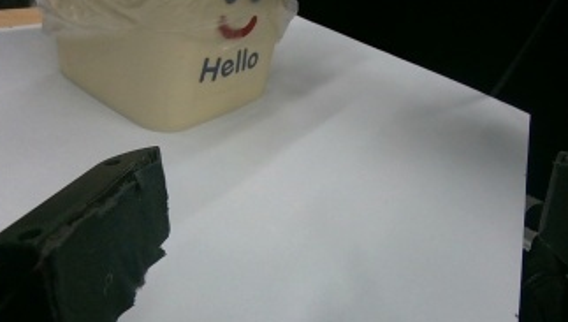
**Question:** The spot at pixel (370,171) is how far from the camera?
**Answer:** 32.1 centimetres

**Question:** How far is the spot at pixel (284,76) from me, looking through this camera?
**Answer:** 44.2 centimetres

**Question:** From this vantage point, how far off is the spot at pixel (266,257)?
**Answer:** 22.8 centimetres

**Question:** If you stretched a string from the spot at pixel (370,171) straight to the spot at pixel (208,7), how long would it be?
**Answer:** 17.8 centimetres

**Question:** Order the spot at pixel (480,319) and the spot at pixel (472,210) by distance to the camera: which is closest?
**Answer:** the spot at pixel (480,319)

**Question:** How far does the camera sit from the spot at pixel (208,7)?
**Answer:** 26.3 centimetres

